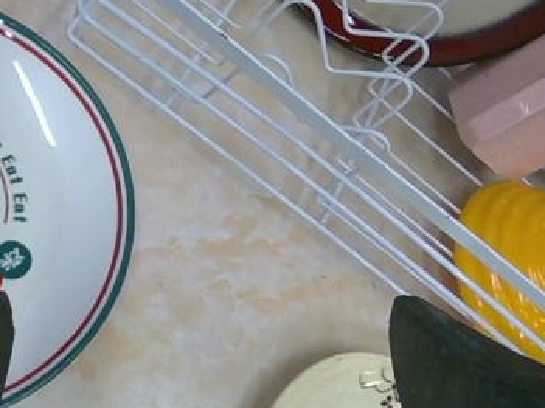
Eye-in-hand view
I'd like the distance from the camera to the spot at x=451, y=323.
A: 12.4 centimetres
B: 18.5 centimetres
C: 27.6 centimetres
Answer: A
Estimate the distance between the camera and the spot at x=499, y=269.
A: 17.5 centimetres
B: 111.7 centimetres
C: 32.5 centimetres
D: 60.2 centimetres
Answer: C
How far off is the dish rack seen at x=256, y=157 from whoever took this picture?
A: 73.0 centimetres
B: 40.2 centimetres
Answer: B
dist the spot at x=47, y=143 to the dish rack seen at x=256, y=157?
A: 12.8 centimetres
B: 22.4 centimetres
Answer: A
